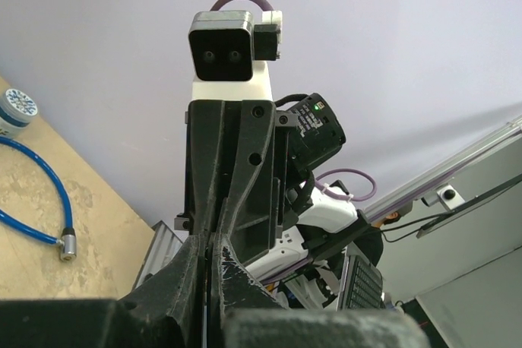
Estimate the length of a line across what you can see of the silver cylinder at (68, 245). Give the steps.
Real span ≈ 4.5 cm
Edge pixels: (68, 235), (68, 261)
Apparent span = 261 - 235 = 26 px
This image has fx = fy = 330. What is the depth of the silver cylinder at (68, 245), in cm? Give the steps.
Distance from the camera = focal length · real span / apparent span = 330 · 4.5 / 26 = 57.1 cm
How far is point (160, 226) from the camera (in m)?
0.862
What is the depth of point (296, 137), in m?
0.292
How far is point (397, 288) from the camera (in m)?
2.897
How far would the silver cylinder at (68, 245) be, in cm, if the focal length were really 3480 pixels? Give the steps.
Distance from the camera = focal length · real span / apparent span = 3480 · 4.5 / 26 = 602.3 cm
